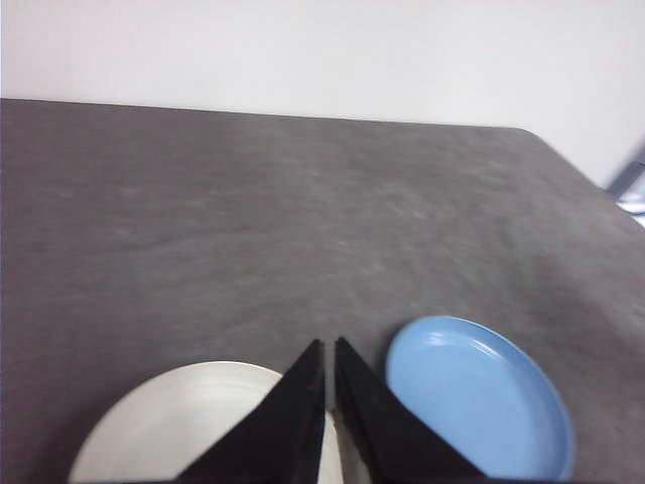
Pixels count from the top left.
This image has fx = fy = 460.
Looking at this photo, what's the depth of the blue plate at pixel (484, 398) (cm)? About 49 cm
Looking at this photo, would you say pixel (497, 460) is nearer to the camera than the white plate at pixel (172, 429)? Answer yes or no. No
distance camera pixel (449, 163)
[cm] About 89 cm
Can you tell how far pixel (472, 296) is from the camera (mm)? About 616 mm
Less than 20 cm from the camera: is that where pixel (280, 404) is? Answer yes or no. Yes
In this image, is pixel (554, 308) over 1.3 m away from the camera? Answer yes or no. No
